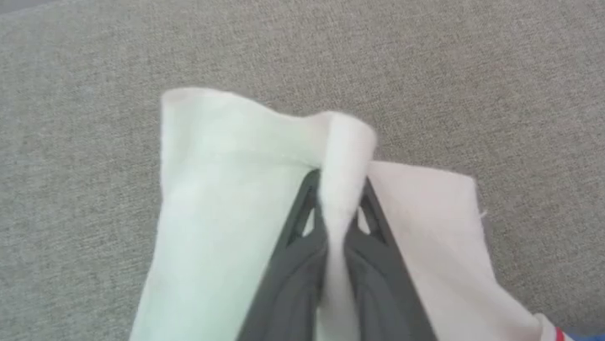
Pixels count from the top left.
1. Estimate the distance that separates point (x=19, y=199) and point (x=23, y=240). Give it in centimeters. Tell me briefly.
Straight line: 1.7cm.
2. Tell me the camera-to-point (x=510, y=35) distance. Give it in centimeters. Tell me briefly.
18.1cm.
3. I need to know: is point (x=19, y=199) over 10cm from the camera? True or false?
True
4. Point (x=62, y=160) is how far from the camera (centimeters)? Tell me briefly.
Estimated at 18.3cm.
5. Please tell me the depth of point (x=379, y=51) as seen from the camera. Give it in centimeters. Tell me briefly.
18.5cm from the camera.
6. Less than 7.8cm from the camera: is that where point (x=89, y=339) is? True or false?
False
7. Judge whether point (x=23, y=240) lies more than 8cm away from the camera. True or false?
True
